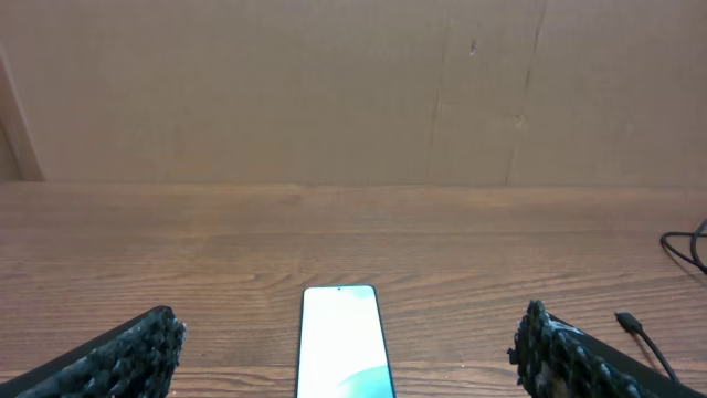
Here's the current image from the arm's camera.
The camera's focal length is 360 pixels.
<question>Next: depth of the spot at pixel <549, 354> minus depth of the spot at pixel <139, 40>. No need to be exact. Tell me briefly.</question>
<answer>Depth difference is -45 cm.</answer>
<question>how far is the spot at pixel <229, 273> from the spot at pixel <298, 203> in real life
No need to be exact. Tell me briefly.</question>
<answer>I'd say 18 cm.</answer>
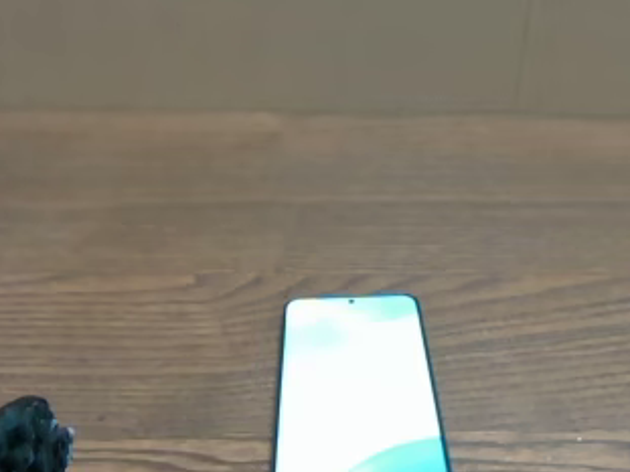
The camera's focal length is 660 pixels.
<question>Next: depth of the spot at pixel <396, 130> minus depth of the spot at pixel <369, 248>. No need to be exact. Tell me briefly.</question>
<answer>Depth difference is 15 cm.</answer>
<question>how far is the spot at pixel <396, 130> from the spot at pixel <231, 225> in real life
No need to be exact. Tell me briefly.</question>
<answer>I'd say 20 cm.</answer>
